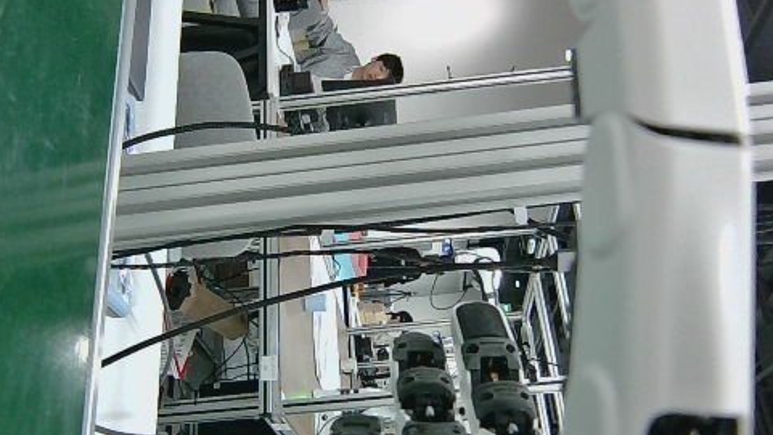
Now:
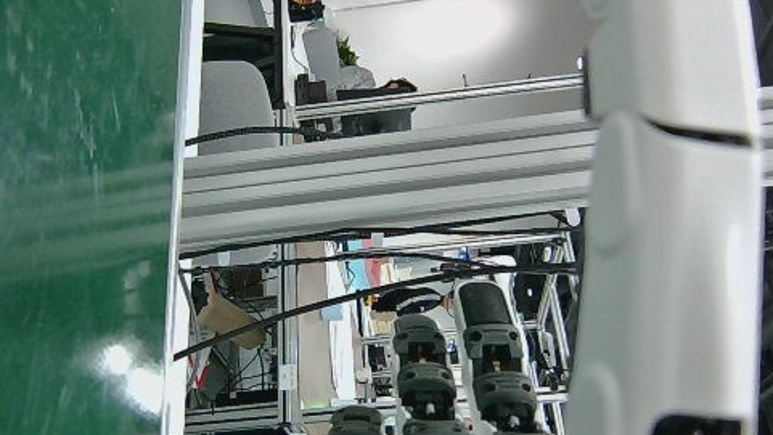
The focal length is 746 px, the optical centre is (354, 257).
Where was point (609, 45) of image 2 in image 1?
moved
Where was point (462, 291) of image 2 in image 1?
moved
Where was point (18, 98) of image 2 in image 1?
out of view
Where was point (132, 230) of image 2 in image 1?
[55, 230]
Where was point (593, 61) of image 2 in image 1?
moved
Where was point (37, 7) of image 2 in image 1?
out of view
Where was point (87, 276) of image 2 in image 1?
out of view
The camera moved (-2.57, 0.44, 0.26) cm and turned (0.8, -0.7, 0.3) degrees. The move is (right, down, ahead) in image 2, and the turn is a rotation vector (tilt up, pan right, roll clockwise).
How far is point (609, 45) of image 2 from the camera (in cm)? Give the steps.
Match in image 1: it moved, so can't triangulate
Estimated depth ≈ 8.8 cm
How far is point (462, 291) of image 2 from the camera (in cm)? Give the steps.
Match in image 1: it moved, so can't triangulate
Estimated depth ≈ 25.5 cm
